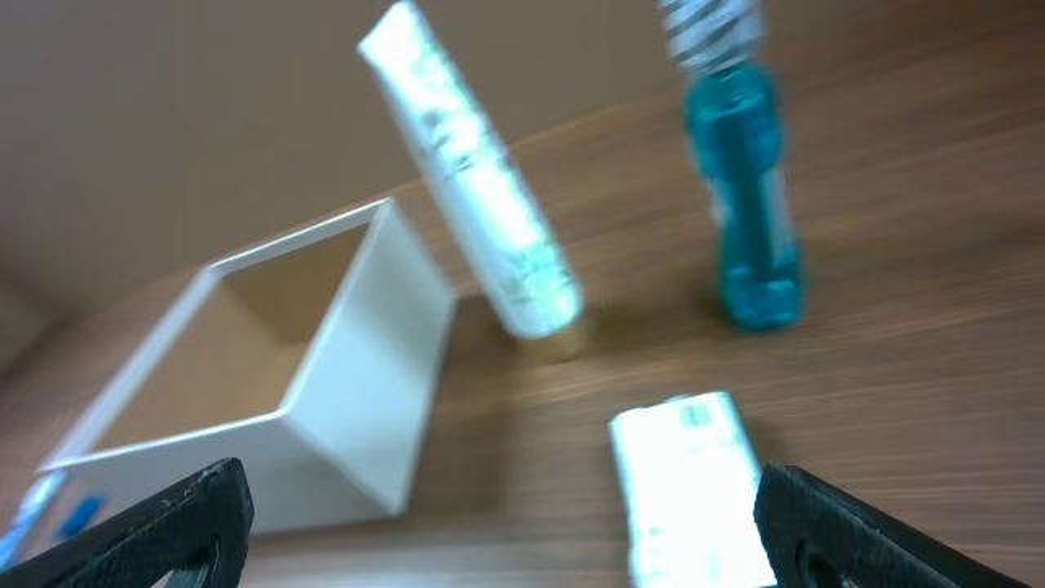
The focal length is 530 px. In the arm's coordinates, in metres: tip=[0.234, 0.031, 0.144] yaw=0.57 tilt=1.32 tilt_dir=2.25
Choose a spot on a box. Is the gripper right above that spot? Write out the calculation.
Box: pixel (278, 376)
Going straight down, the gripper lands: below the picture
Error right in the picture ≈ -0.301 m
Error up in the picture ≈ 0.253 m
Picture right, in the arm's axes = (cos(yaw), sin(yaw)) = (cos(0.57), sin(0.57)) = (0.842, 0.540)
Picture up, in the arm's axes = (-sin(yaw), cos(yaw)) = (-0.540, 0.842)
Move = error right * picture right + error up * picture up = -0.301 * (0.842, 0.540) + 0.253 * (-0.540, 0.842) = (-0.390, 0.050) m
Target = tip + move = (0.234, 0.031) + (-0.390, 0.050) = (-0.156, 0.081) m
Distance to move = sqrt((-0.390)^2 + 0.050^2) = 0.393 m
Lined up (within 0.02 m)? 0.393 >= 0.02, so no
